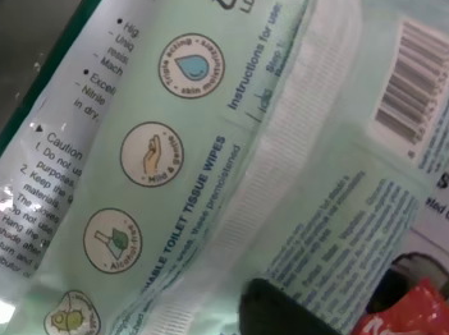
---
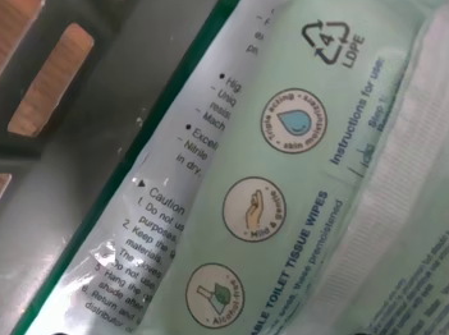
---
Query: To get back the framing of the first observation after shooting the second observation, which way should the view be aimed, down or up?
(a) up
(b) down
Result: (b)
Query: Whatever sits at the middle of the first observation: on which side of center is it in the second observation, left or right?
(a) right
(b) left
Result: (a)
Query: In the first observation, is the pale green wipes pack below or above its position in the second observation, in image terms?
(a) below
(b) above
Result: (b)
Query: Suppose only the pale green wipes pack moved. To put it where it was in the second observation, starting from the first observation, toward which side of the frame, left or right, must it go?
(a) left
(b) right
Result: (b)
